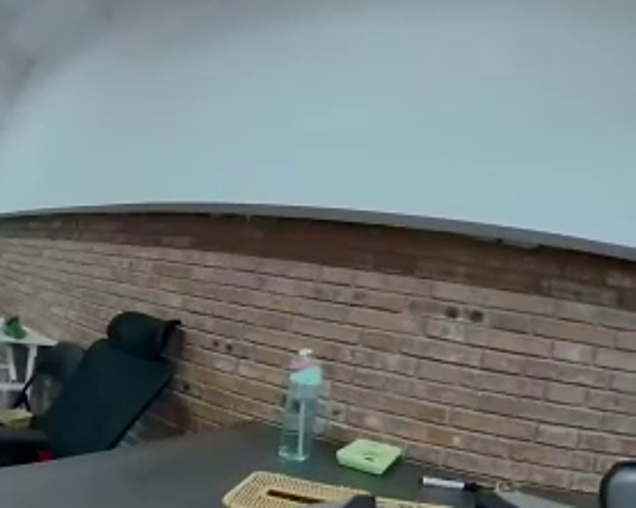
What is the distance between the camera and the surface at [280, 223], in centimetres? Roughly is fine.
About 129 cm
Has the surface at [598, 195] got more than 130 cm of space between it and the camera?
No
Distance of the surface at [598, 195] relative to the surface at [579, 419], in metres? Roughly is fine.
About 0.62 m
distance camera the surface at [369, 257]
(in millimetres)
About 1090 mm
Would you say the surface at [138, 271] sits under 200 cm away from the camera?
Yes
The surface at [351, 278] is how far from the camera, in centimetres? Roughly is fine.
About 110 cm
